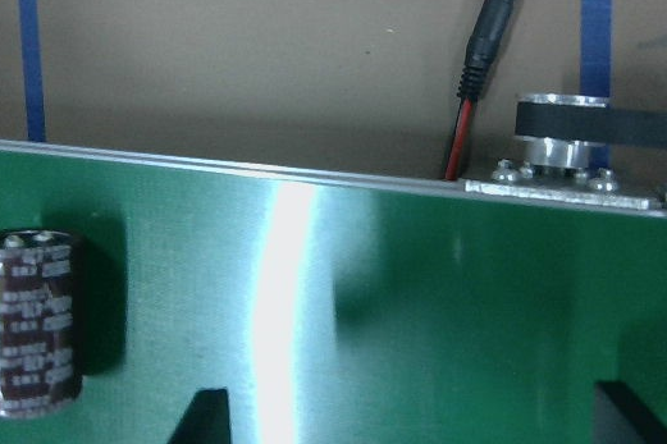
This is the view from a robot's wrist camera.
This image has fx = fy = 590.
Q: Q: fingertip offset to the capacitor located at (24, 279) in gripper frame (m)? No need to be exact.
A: 0.11 metres left, 0.03 metres up and 0.02 metres forward
